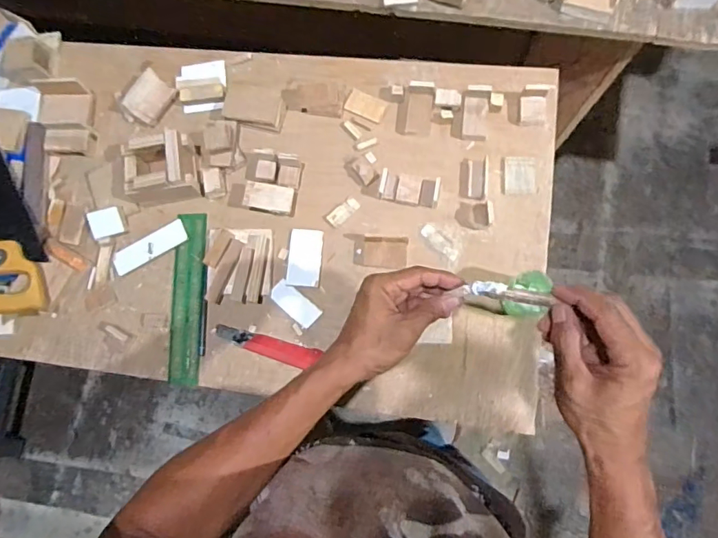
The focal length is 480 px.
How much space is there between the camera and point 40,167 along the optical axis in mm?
731

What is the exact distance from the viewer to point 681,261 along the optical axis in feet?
5.034

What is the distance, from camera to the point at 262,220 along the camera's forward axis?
729mm

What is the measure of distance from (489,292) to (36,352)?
65.5 centimetres

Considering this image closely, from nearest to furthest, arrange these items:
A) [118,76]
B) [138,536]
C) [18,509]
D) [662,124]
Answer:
[138,536]
[118,76]
[18,509]
[662,124]

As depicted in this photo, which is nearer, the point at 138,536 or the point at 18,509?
the point at 138,536

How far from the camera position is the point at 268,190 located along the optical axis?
2.316 ft

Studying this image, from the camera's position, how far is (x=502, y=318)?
69.0cm

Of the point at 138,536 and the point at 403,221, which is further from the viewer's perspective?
the point at 403,221

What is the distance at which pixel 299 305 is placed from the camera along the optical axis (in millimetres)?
698

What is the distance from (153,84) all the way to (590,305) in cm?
69.1

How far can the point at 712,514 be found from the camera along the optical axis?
1.413 m

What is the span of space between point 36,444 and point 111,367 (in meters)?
1.040

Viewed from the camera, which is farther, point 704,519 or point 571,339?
point 704,519

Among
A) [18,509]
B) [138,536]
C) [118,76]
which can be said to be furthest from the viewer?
[18,509]

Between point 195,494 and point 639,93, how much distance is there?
1.746 metres

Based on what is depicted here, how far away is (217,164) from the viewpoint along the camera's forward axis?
0.722 metres

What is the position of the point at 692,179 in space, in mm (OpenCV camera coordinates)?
(1078, -291, 1638)

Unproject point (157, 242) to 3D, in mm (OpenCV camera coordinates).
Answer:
(-308, -40, 722)

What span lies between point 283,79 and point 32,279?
482mm

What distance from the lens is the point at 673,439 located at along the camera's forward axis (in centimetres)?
147.0

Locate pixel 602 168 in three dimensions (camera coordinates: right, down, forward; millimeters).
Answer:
(770, -319, 1593)

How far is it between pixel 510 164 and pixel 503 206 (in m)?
0.064
